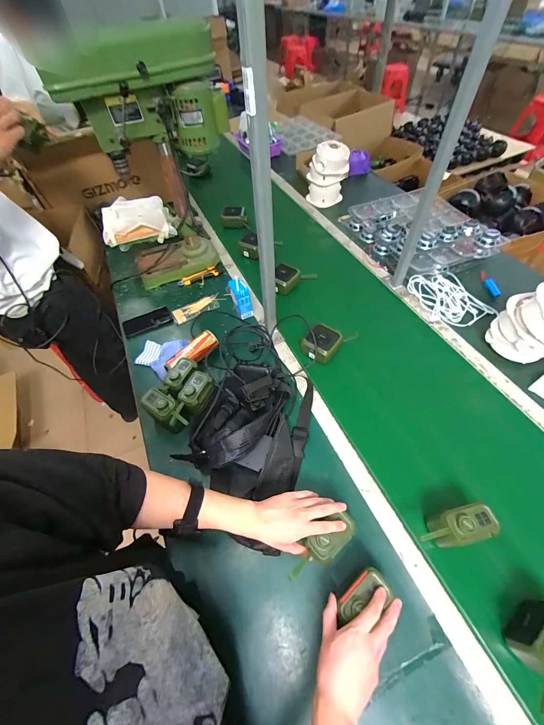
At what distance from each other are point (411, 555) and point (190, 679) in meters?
0.422

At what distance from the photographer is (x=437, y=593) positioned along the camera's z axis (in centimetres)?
50.7

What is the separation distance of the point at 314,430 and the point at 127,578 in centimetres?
45.8

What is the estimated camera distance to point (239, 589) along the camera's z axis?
524 millimetres

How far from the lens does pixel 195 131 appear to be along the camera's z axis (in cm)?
76.6

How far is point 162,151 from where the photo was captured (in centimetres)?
80.9

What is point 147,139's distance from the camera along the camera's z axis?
2.565 ft

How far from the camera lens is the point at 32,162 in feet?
3.712

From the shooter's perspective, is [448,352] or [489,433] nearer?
[489,433]

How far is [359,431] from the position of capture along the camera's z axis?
96.7cm

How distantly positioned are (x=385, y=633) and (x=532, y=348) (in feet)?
2.163

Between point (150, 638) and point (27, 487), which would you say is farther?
point (150, 638)

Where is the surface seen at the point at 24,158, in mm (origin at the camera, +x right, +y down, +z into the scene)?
(-968, -798, 1128)

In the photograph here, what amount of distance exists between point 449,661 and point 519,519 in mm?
353

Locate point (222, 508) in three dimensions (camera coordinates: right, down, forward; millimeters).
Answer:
(-77, 228, 449)

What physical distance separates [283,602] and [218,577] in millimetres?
125

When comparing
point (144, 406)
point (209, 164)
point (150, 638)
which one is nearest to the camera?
point (150, 638)

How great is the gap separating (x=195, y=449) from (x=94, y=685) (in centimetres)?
37.3

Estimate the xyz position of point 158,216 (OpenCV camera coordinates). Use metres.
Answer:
(-0.354, -0.455, 0.896)

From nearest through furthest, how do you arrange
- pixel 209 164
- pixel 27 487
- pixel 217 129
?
pixel 27 487
pixel 217 129
pixel 209 164

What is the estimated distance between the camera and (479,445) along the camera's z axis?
0.771m

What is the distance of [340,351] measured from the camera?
112.2 centimetres

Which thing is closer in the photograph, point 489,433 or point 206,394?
point 206,394
